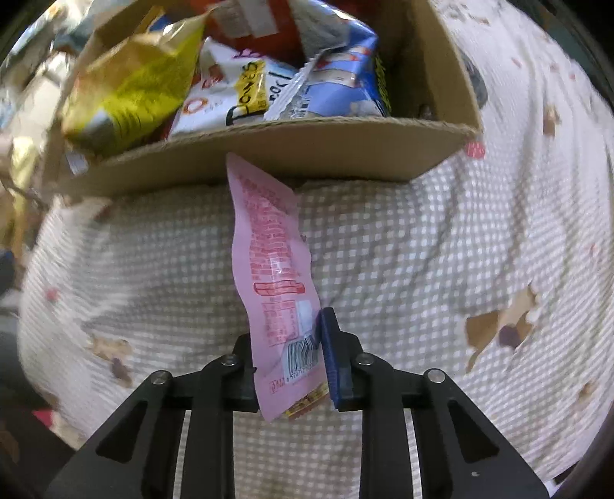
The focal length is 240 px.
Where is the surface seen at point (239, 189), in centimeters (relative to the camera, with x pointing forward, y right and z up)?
(9.5, -2.4, 2.8)

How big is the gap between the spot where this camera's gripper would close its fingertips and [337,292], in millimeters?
27

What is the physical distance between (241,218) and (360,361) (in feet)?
0.23

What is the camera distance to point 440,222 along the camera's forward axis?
0.12 meters

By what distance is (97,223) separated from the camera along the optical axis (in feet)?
0.53

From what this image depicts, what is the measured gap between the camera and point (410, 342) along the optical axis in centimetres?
10.9

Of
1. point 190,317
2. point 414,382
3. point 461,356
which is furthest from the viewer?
point 190,317

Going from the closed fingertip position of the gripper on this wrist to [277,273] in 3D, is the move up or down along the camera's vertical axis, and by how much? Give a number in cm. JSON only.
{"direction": "up", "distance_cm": 2.9}

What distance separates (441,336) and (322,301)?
7.0cm

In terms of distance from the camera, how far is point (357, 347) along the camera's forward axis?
0.09 m

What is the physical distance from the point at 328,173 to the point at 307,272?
0.06m

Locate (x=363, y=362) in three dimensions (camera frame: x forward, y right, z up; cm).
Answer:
(7.5, 2.3, -3.8)

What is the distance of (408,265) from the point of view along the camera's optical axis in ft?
0.38

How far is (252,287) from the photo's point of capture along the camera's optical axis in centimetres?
8.9

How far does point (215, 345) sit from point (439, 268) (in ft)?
0.45

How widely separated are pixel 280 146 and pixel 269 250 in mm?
44

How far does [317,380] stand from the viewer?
106 millimetres

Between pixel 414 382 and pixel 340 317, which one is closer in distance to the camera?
pixel 414 382

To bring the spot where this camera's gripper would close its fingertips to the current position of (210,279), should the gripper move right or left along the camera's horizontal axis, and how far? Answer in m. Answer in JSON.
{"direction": "left", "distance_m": 0.053}

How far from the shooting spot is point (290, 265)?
0.11m

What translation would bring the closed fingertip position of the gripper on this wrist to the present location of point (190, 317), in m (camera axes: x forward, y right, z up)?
(0.004, -0.068, -0.002)

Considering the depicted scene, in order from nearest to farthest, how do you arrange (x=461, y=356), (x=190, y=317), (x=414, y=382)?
1. (x=414, y=382)
2. (x=461, y=356)
3. (x=190, y=317)

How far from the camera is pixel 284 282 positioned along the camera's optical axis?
10.0 cm

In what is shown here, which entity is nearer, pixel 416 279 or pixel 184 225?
pixel 416 279

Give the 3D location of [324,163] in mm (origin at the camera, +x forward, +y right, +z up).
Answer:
(109, 13, 44)

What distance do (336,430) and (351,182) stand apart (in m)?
0.15
